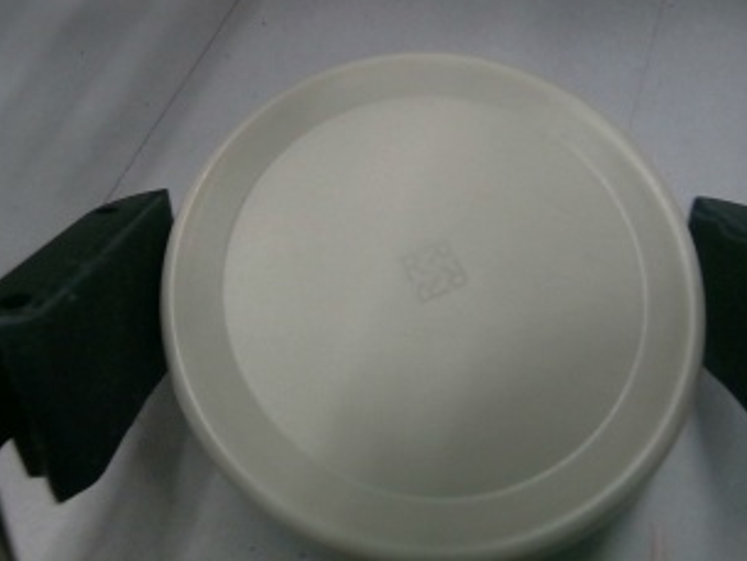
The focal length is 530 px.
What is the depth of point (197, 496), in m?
0.089
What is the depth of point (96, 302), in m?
0.069
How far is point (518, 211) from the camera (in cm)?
8.1
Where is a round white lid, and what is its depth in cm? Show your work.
Location: (432, 297)
Opposite edges: (165, 306), (701, 306)
Apparent size = 701 − 165 = 536 px
Real size ≈ 7.5 cm
Distance = focal length × real size / apparent size = 530 × 7.5 / 536 = 7.4 cm
